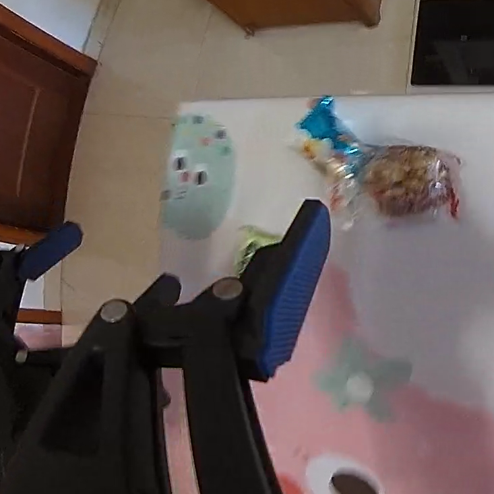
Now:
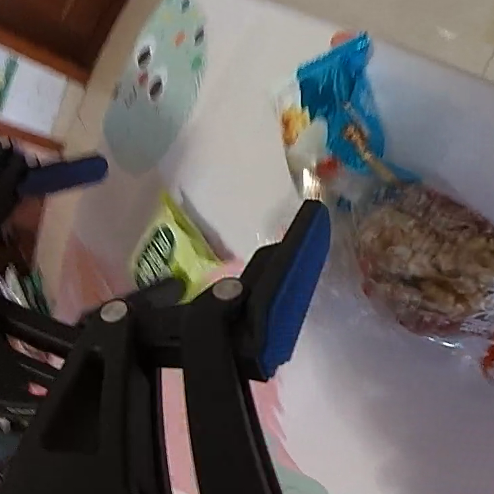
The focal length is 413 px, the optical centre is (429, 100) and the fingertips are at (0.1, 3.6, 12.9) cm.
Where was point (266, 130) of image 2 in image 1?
[291, 162]
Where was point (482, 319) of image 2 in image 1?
[435, 185]
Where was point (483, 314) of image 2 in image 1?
[434, 181]
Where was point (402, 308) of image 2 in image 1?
[399, 200]
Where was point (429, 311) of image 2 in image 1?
[411, 194]
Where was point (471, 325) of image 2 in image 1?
[433, 191]
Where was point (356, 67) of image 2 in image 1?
[330, 112]
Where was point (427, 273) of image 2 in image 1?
[402, 177]
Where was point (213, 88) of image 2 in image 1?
[245, 159]
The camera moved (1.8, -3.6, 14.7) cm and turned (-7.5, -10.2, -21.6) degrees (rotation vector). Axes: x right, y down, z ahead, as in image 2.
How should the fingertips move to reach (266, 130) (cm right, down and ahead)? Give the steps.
Match in image 1: (291, 162)
Lens distortion: small
With the camera's turn undone = (291, 162) rotated by (7.5, 10.2, 21.6) degrees = (365, 68)
Shift in x = 365 - 266 = 99 px
Pixels from centre = 365 - 429 = -64 px
Depth = (focal length * move right - pixels from centre * move ahead) / shift = (413 * 1.8 - (-64) * 14.7) / 99 = (743.4 - (-940.8)) / 99 = 1684.2 / 99 = 17.0 cm
Right of the camera: about -7.1 cm
Down from the camera: about 1.3 cm
From the fingertips = (right, down, depth) - fingertips = (-7.1, 1.3, 17.0) - (0.1, 3.6, 12.9) = (-7.2, -2.3, 4.1) cm
Is that point where the fingertips would close? no
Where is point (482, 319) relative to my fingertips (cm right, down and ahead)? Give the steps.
Match in image 1: (435, 185)
Lens distortion: too large to triangulate
Depth by eye: about 11.0 cm
Right of the camera: about 1.6 cm
Down from the camera: about 6.5 cm
From the fingertips = (right, down, depth) - fingertips = (1.6, 6.5, 11.0) - (0.1, 3.6, 12.9) = (1.5, 2.9, -1.9) cm
Is that point where the fingertips would close? no
